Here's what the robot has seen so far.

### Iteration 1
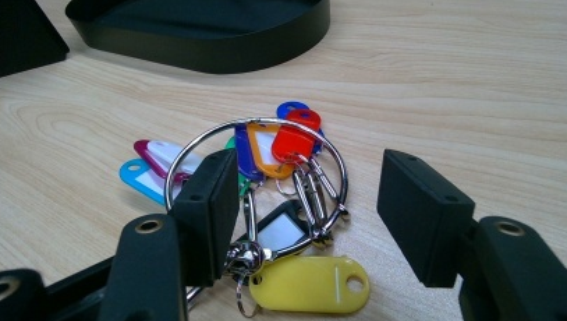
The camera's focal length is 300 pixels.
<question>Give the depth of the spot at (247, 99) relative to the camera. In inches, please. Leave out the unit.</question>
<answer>8.5</answer>
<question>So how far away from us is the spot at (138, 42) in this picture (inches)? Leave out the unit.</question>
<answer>10.3</answer>
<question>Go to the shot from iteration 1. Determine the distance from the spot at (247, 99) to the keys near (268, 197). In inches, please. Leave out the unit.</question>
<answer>3.5</answer>
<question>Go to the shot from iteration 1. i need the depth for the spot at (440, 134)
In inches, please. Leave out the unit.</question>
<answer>6.6</answer>

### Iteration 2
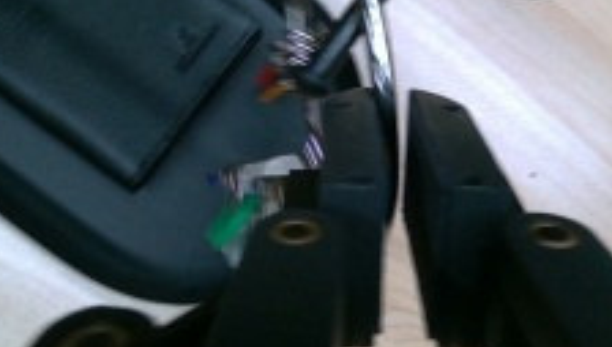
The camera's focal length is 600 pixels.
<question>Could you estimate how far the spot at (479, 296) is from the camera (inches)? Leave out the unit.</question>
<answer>3.2</answer>
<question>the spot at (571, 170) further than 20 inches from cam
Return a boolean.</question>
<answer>False</answer>
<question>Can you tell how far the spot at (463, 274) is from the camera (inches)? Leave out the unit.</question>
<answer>3.2</answer>
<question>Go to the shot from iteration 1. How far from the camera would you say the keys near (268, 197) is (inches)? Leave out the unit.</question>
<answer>6.1</answer>
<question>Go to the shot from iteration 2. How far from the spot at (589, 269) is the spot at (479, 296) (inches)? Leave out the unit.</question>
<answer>0.8</answer>
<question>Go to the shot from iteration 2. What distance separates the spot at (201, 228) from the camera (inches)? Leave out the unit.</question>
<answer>11.2</answer>
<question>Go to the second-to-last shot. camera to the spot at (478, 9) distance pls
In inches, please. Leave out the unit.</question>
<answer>10.0</answer>
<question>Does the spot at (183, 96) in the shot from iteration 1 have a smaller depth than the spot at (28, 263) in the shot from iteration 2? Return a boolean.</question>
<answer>True</answer>
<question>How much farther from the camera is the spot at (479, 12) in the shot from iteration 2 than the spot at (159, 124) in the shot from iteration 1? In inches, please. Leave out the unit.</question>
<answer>3.2</answer>
